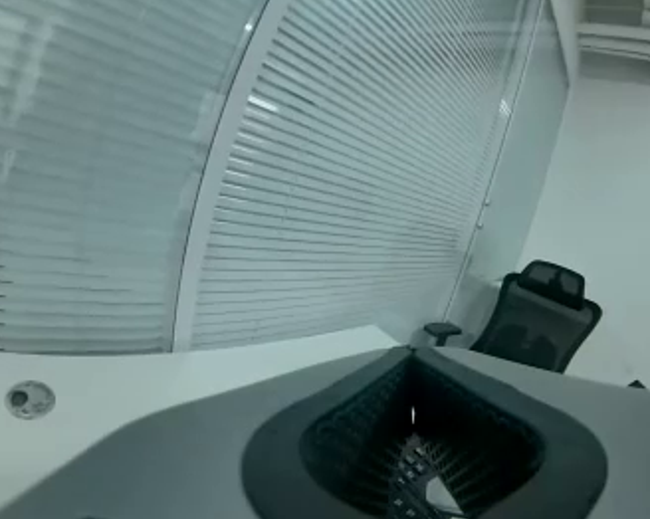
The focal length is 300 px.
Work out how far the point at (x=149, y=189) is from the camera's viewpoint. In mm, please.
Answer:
The camera is 427 mm from the point at (x=149, y=189).
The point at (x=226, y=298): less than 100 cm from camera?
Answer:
Yes.
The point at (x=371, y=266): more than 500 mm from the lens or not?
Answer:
Yes.
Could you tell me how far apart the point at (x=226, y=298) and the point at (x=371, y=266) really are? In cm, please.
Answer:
Roughly 38.8 cm in a straight line.
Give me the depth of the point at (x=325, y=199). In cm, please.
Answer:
That's 62.5 cm.
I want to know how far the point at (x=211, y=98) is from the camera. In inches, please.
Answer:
That's 16.4 in.
